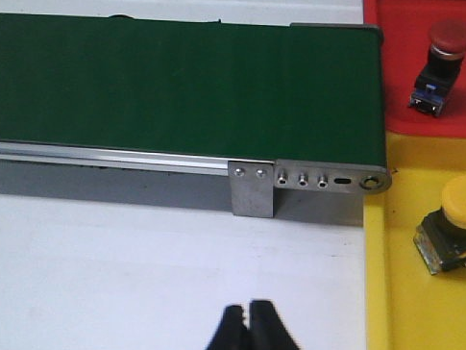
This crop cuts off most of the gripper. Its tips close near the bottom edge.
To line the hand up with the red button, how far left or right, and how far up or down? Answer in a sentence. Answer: You'd go 6.4 inches right and 2.6 inches up.
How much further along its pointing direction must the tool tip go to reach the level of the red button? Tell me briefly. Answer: About 12.1 inches, forward only.
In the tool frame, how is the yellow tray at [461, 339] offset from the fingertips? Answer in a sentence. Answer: Shift 5.7 inches right, 4.9 inches down and 6.9 inches forward.
